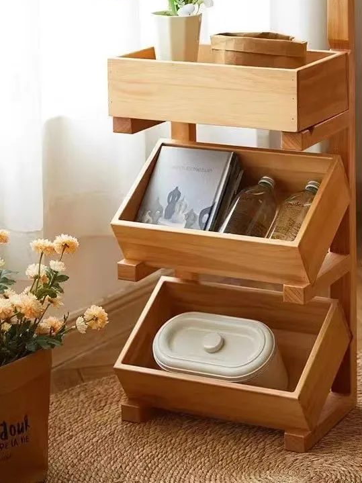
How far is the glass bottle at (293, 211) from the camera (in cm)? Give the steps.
Edges: (310, 181), (282, 240)
True size ~ 11.4 cm
Size in the image = sqrt((310 - 282)**2 + (240 - 181)**2) = 65 px
Focal length ~ 1760 px
Depth = focal length * true size / size in the image = 1760 * 11.4 / 65 = 308.7 cm
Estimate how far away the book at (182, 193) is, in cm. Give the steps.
Edges: (149, 179), (237, 192)
True size ~ 15.7 cm
Size in the image = sqrt((237 - 149)**2 + (192 - 179)**2) = 89 px
Depth = focal length * true size / size in the image = 1760 * 15.7 / 89 = 310.5 cm
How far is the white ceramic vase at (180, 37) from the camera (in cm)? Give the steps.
Edges: (176, 15), (176, 61)
True size ~ 8.0 cm
Size in the image = 61 - 15 = 46 px
Depth = focal length * true size / size in the image = 1760 * 8.0 / 46 = 306.1 cm
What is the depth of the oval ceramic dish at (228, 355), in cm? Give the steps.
Edges: (152, 341), (284, 363)
True size ~ 23.8 cm
Size in the image = sqrt((284 - 152)**2 + (363 - 341)**2) = 134 px
Depth = focal length * true size / size in the image = 1760 * 23.8 / 134 = 312.6 cm
